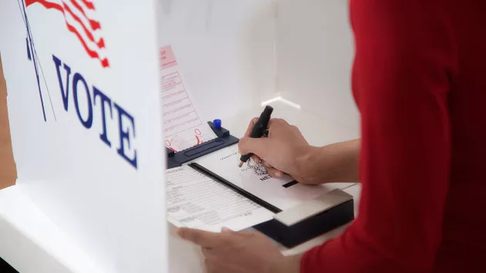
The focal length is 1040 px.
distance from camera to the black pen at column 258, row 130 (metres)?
I'd estimate 1.736 m.
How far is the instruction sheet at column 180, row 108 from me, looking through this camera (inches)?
Its depth is about 71.4 in.
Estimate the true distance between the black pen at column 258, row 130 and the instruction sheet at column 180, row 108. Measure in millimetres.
~162 mm
